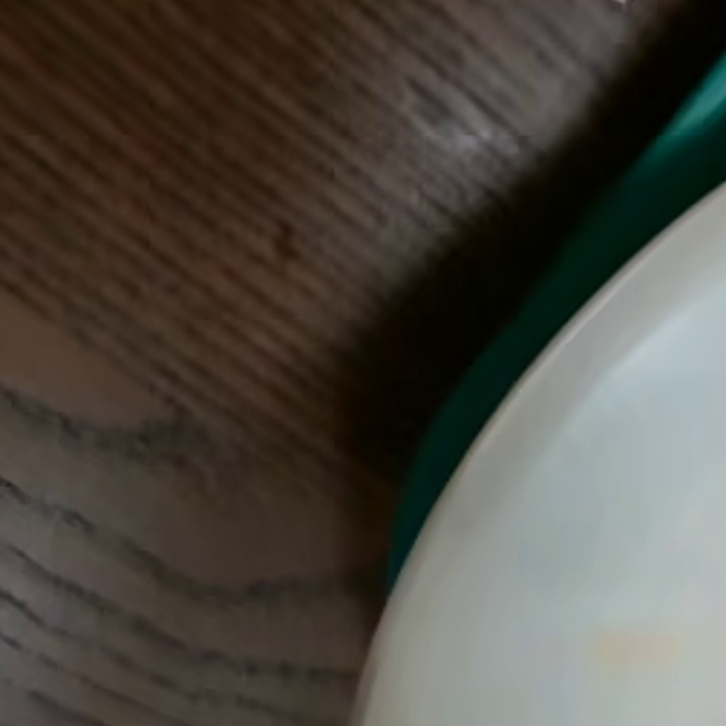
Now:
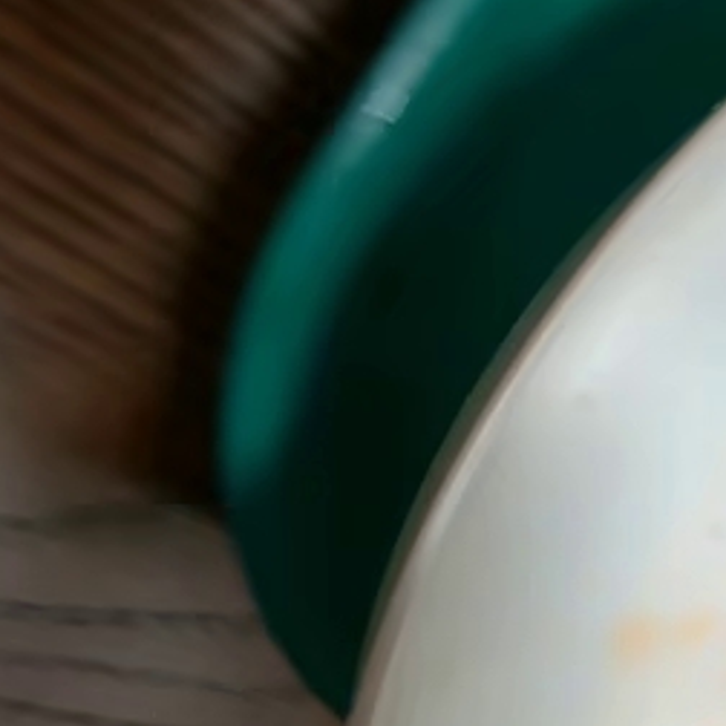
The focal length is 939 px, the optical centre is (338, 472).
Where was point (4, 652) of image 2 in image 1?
[193, 689]
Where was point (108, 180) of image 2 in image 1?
[317, 349]
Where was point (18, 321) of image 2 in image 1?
[239, 445]
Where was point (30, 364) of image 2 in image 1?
[243, 476]
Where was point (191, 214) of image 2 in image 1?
[374, 376]
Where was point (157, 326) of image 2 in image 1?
[339, 455]
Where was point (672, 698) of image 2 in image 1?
out of view
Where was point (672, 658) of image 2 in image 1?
out of view
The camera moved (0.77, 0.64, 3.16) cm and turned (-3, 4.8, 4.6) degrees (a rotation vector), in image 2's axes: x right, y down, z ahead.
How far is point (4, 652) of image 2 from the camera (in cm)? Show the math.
In image 1: (193, 689)
Lens distortion: small
Without the rotation = (193, 689) rotated by (3, -4.8, -4.6) degrees = (129, 655)
Disparity in x = 129 - 4 = 125 px
Pixels from centre = 129 - 338 = -209 px
Depth = (focal length * move right - pixels from centre * move ahead) / disparity = (939 * 0.77 - (-209) * 3.16) / 125 = (723.03 - (-660.44)) / 125 = 1383.47 / 125 = 11.1 cm
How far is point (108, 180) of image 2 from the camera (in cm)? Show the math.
In image 1: (317, 349)
Lens distortion: small
Without the rotation = (317, 349) rotated by (3, -4.8, -4.6) degrees = (226, 303)
Disparity in y = 303 - 180 = 123 px
Pixels from centre = 303 - 472 = -169 px
Depth = (focal length * move down - pixels from centre * move ahead) / disparity = (939 * 0.64 - (-169) * 3.16) / 123 = (600.96 - (-534.04)) / 123 = 1135 / 123 = 9.2 cm
